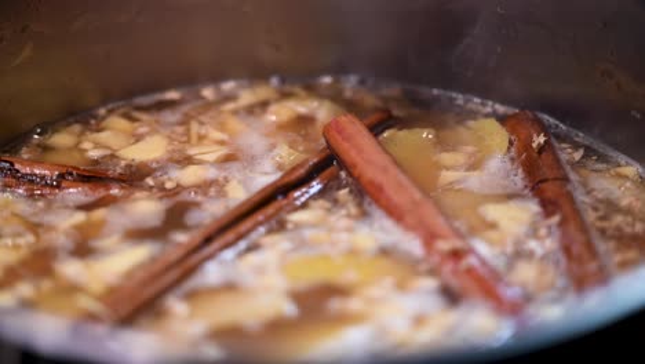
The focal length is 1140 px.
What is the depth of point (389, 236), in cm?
24.0
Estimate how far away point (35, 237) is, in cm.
24.5
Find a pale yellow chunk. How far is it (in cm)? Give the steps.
Pixel: (345, 270)
Edges: (283, 270), (412, 269)
Size in the image = √((412 − 283)² + (270 − 269)²) = 129 px
True size ≈ 2.6 cm
Depth = focal length × true size ÷ size in the image = 1140 × 2.6 ÷ 129 = 23.0 cm
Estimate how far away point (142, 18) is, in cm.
30.7
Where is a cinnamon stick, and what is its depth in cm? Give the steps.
Pixel: (223, 232)
Edges: (102, 317), (389, 116)
Size in the image = √((389 − 102)² + (317 − 116)²) = 350 px
True size ≈ 7.2 cm
Depth = focal length × true size ÷ size in the image = 1140 × 7.2 ÷ 350 = 23.5 cm
